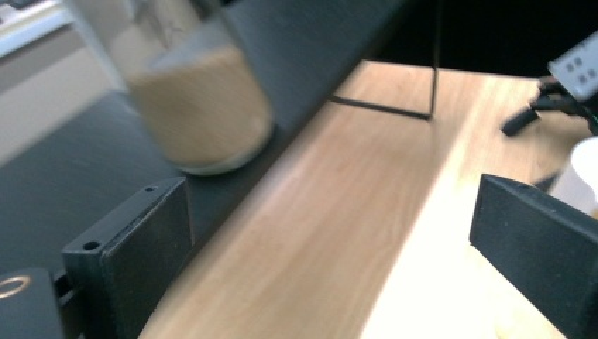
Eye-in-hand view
| closest to lens, the point at column 27, row 117 or the point at column 487, row 283 | The point at column 487, row 283 |
| measured depth of the point at column 405, row 125 | 428 mm |
| lens-to-point at column 405, row 168 distance | 377 mm |
